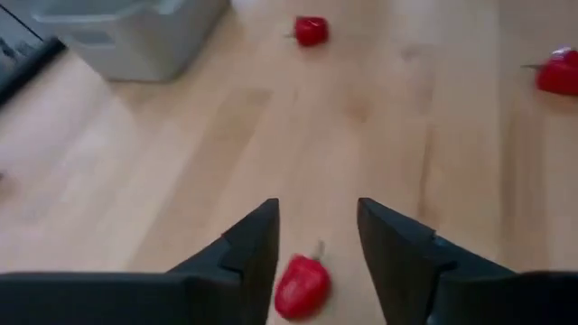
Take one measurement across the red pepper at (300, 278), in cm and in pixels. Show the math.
Physical span ≈ 2.8 cm
Opposite edges: (285, 271), (329, 293)
Apparent span = √((329 - 285)² + (293 - 271)²) = 49 px
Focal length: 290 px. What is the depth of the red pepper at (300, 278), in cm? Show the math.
Distance = focal length × physical span / apparent span = 290 × 2.8 / 49 = 16.6 cm
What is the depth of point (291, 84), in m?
0.289
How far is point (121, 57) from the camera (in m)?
0.303
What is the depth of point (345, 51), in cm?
30.1
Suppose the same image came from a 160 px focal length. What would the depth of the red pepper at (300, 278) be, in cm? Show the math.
Distance = focal length × physical span / apparent span = 160 × 2.8 / 49 = 9.1 cm
